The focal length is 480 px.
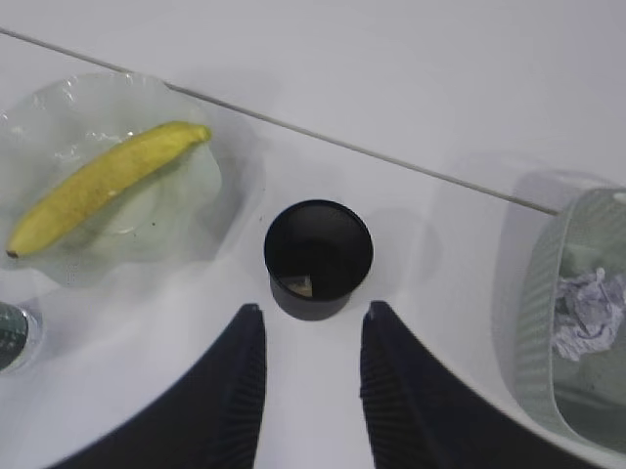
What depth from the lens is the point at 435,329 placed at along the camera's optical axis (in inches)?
17.45

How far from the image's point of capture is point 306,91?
1.776 ft

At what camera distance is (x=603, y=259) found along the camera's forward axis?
0.470 meters

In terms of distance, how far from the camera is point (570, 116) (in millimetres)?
534

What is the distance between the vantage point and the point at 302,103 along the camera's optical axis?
0.535 metres

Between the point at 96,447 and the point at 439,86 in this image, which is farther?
the point at 439,86

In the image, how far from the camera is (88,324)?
437mm

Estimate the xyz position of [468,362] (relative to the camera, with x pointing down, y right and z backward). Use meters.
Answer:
(0.131, 0.137, -0.433)

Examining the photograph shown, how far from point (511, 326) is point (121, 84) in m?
0.439

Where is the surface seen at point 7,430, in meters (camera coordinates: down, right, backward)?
(0.179, -0.257, -0.403)

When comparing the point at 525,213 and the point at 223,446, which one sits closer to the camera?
the point at 223,446

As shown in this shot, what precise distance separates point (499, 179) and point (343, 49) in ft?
0.758

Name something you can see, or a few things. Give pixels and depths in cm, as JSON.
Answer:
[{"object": "eraser", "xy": [305, 285], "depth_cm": 43.6}]

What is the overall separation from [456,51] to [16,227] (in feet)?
1.609

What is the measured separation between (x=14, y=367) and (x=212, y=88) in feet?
1.090

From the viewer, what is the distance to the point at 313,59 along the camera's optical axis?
1.830ft

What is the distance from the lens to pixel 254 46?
22.17 inches
